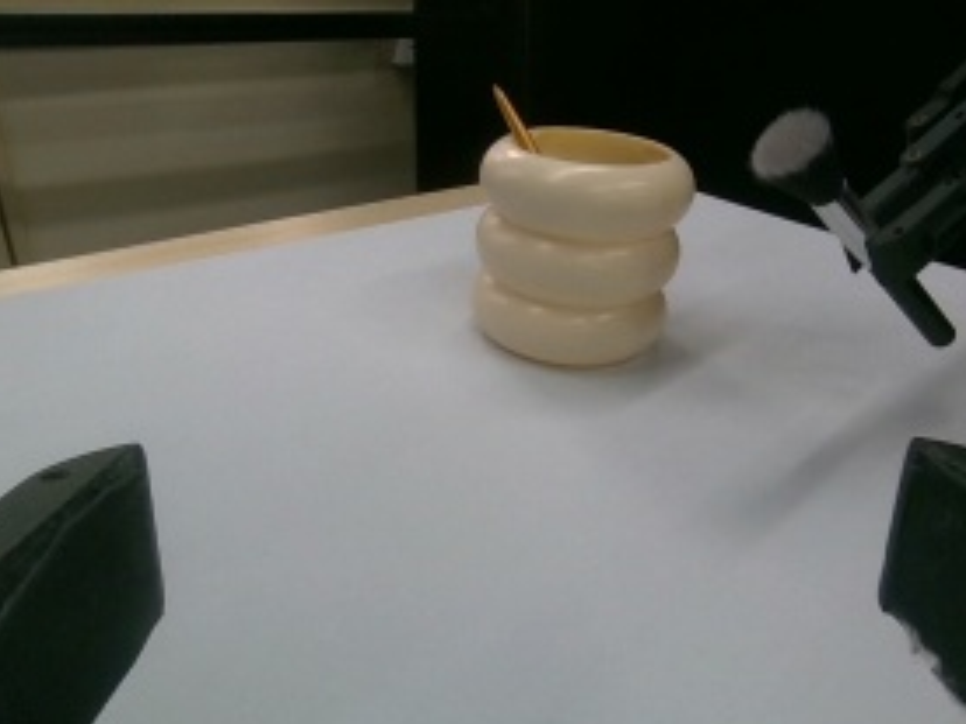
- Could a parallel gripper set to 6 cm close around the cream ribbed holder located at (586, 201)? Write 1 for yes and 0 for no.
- 0
